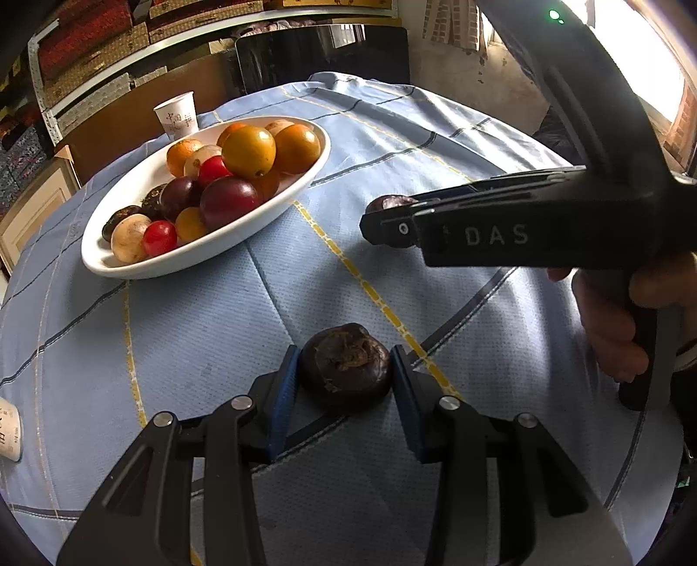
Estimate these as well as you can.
Scanning the image column by column from left to right, which do you reach first, the paper cup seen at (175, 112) or the dark fruit seen at (342, 366)? the paper cup
Sweeping across the image from its left edge, which of the paper cup or the dark fruit seen at (342, 366) would the gripper draw level with first? the paper cup
If a lamp at the camera lit two equally pale objects, which would get less light, the orange seen at (250, 146) or the paper cup? the paper cup
Relative to the paper cup, does the dark fruit seen at (342, 366) belong to the foreground or the background of the shot? the foreground
